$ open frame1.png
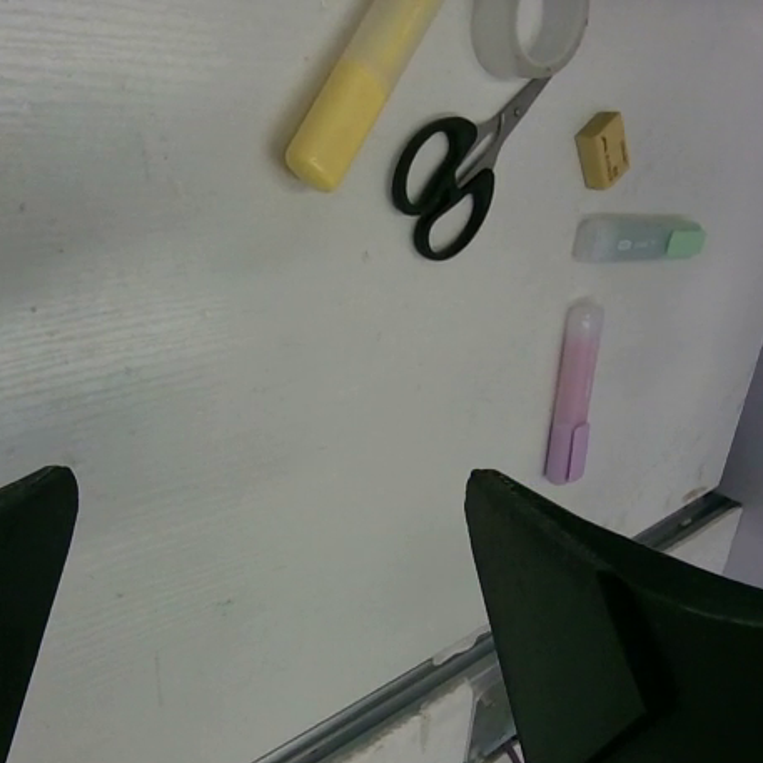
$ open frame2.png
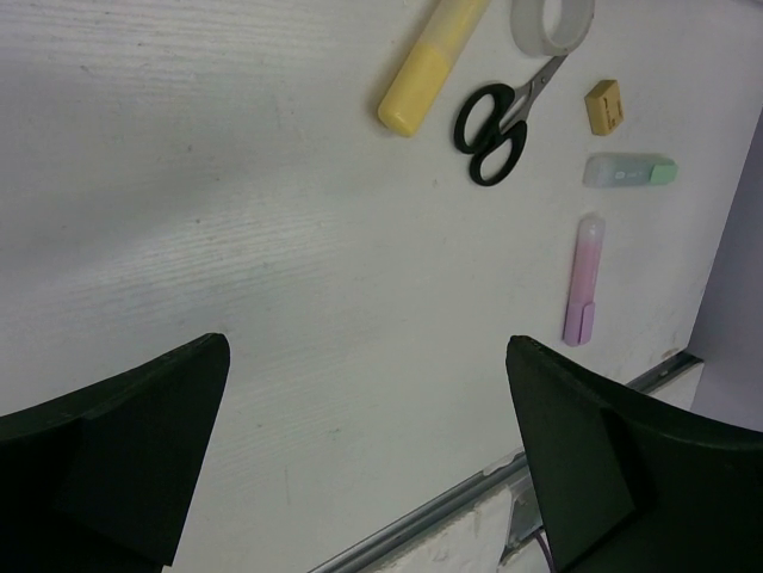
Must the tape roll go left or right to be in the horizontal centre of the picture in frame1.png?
left

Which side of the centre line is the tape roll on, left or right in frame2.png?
right

